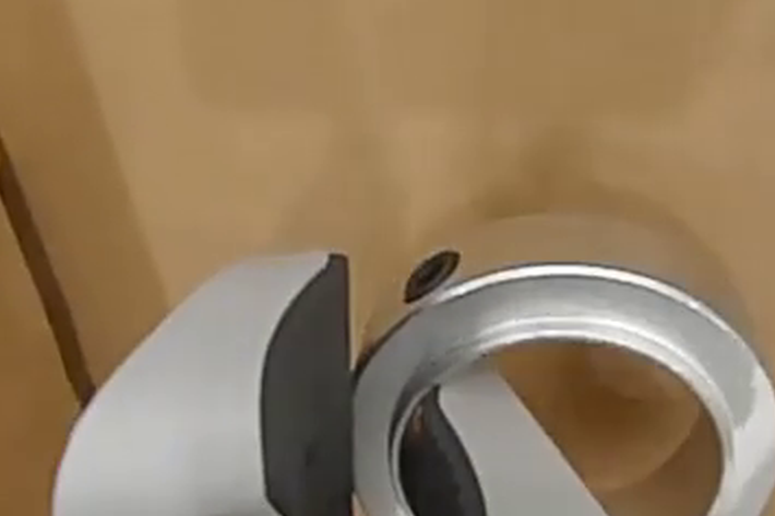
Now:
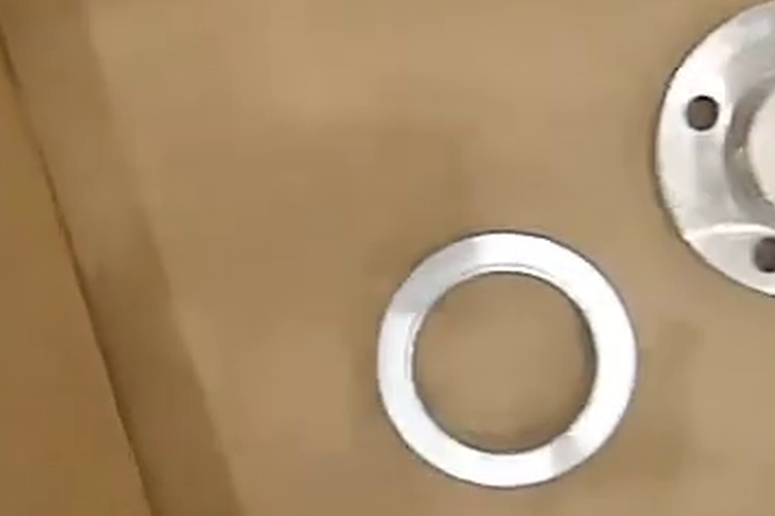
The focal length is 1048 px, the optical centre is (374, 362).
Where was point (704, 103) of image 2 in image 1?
out of view
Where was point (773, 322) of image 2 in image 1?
out of view
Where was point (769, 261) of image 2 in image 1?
out of view
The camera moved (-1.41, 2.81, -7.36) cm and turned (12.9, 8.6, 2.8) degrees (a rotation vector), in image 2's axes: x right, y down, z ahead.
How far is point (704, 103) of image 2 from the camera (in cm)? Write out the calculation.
Match in image 1: out of view, so can't triangulate
Estimated depth ≈ 19.6 cm
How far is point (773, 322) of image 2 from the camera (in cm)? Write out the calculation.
Match in image 1: out of view, so can't triangulate
Estimated depth ≈ 20.5 cm
